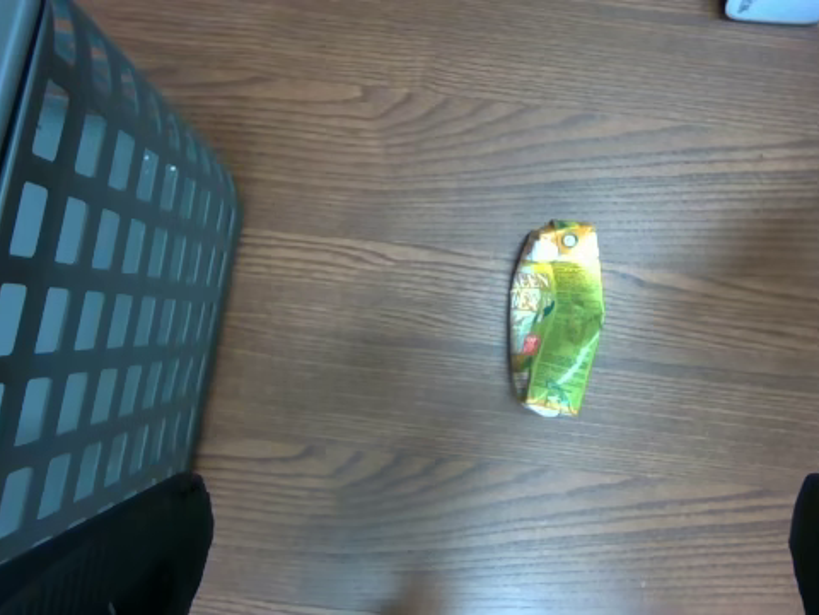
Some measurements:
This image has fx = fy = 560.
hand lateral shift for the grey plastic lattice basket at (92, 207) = left: 16.6 centimeters
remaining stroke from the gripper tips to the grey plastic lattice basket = 15.4 centimeters
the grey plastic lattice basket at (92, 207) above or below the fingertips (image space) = above
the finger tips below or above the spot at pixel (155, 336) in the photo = below
